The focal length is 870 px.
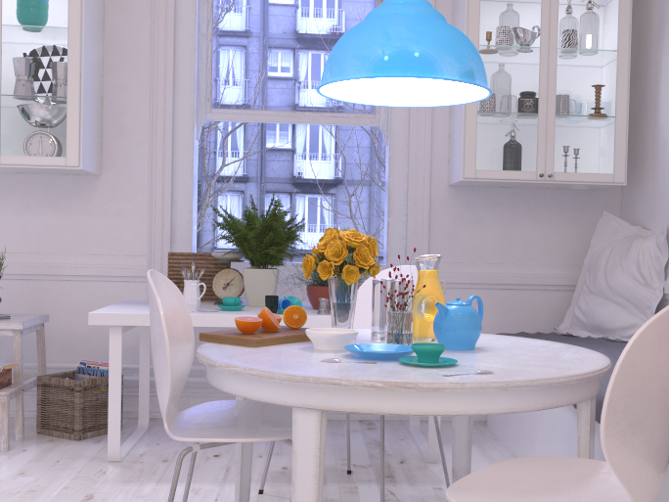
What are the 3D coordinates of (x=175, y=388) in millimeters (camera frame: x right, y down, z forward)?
(-438, 381, 2411)

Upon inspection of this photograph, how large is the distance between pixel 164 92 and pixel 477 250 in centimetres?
182

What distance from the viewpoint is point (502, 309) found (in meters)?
4.59

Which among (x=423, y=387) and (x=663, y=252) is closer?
(x=423, y=387)

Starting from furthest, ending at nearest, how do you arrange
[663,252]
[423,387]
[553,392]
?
[663,252]
[553,392]
[423,387]

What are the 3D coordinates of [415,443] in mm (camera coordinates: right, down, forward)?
(374, 891, 3986)

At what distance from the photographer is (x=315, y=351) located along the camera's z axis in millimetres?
2347

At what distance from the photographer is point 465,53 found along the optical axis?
2.62 metres

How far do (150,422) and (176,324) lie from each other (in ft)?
6.80

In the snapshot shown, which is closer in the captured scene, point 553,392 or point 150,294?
point 553,392

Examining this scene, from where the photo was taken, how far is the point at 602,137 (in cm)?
419

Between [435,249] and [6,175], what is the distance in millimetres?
2234

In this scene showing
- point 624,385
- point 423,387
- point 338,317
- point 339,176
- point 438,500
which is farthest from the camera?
point 339,176

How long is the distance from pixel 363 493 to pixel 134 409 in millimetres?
1738

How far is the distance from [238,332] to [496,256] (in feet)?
7.61

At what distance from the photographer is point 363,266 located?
2590mm

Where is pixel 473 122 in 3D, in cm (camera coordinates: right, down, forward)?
(67, -62, 417)

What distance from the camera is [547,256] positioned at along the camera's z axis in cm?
459

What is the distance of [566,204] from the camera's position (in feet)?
15.1

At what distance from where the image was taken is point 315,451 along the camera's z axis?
1.95m

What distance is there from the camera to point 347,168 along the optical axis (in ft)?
25.9

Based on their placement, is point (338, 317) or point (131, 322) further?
point (131, 322)

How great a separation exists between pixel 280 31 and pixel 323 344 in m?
2.73
